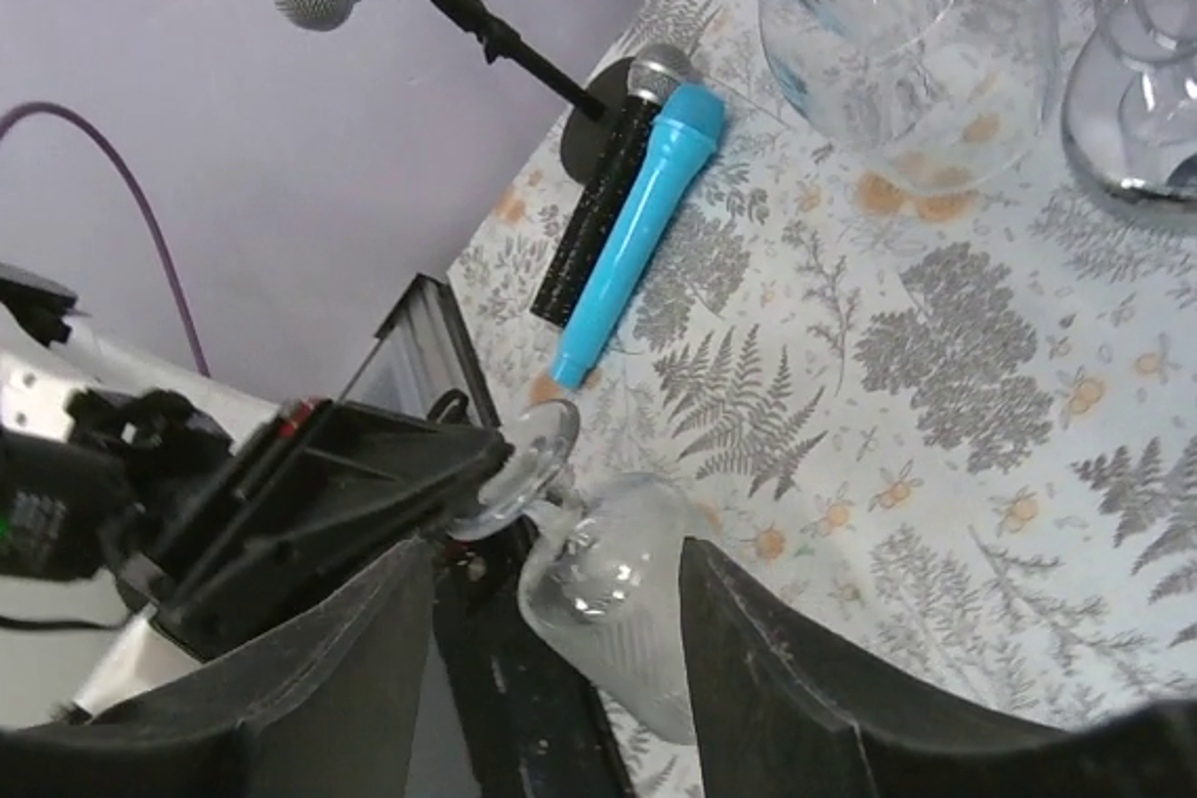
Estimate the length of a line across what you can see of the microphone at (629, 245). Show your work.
Physical size ~ 23.2 cm
Opposite edges: (561, 382), (706, 91)
Apparent size = sqrt((706 - 561)**2 + (382 - 91)**2) = 325 px
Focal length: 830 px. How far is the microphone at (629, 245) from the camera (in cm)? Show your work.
Distance = focal length * physical size / apparent size = 830 * 23.2 / 325 = 59.2 cm
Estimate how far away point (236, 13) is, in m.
0.68
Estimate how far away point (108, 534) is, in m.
0.32
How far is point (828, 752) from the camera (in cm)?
6.7
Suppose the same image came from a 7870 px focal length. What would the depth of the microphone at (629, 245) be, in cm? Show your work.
Distance = focal length * physical size / apparent size = 7870 * 23.2 / 325 = 561.8 cm
